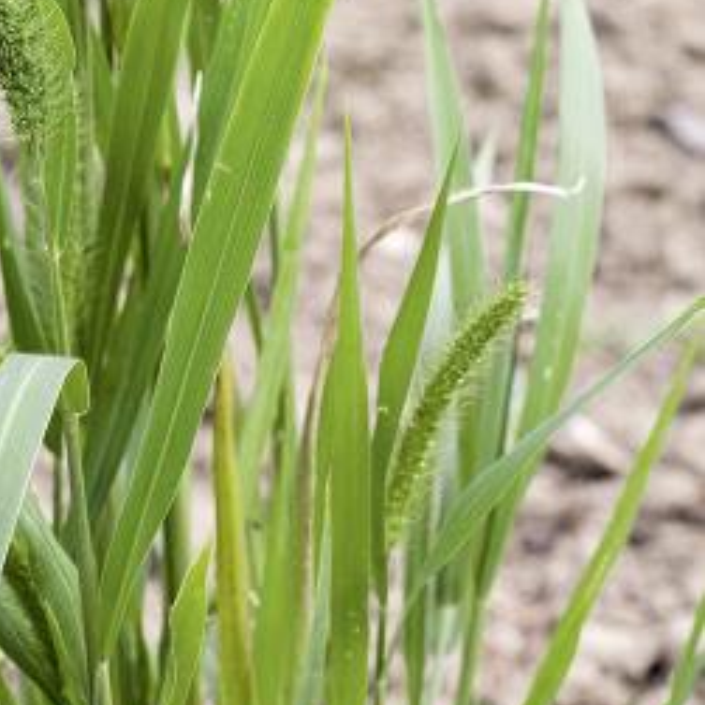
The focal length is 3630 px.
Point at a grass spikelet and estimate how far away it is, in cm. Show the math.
Pixel: (445, 400)
Edge pixels: (389, 535), (515, 282)
Size in the image = √((515 - 389)² + (535 - 282)²) = 283 px
Physical size ≈ 6.8 cm
Depth = focal length × physical size / size in the image = 3630 × 6.8 / 283 = 87.2 cm
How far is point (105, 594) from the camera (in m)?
0.863
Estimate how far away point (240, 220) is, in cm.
83.8
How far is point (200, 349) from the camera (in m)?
0.846
